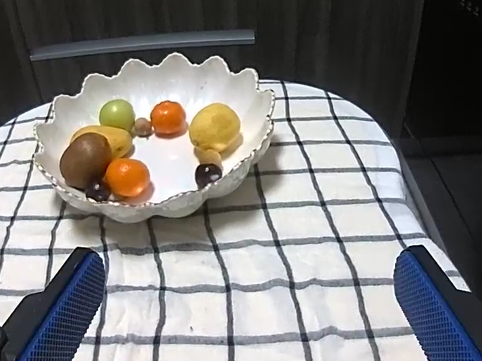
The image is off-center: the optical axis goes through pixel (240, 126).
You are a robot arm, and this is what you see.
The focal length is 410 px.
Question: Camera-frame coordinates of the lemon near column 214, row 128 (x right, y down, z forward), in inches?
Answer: -1.5, -0.4, 17.9

